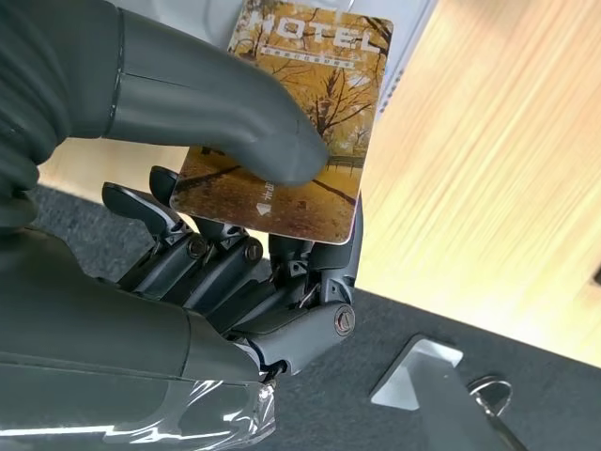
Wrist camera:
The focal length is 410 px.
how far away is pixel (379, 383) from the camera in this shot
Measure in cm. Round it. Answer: 145 cm
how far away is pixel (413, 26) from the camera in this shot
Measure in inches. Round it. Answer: 8 in
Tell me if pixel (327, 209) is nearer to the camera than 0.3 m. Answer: yes
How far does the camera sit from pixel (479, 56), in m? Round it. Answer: 0.22 m
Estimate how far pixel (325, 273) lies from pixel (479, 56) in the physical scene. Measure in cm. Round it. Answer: 17 cm
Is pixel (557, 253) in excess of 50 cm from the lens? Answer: no
